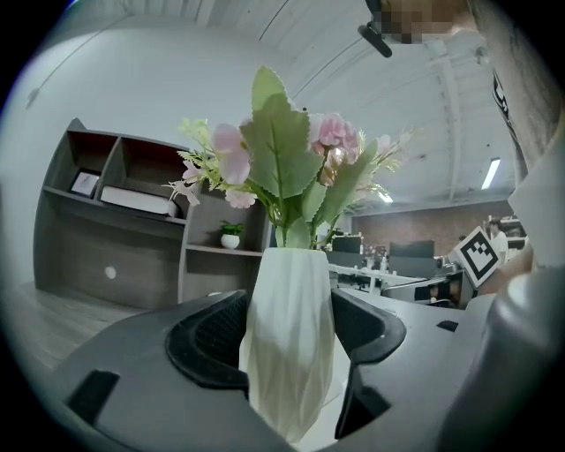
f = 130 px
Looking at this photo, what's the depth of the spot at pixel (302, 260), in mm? about 93 millimeters
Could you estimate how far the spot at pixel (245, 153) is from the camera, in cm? about 8.5 centimeters
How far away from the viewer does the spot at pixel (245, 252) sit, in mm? about 417 millimeters
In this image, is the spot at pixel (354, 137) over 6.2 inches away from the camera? nope
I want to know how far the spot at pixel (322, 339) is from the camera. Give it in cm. about 7.8 centimeters
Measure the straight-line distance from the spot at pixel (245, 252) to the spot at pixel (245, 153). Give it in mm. about 373 millimeters
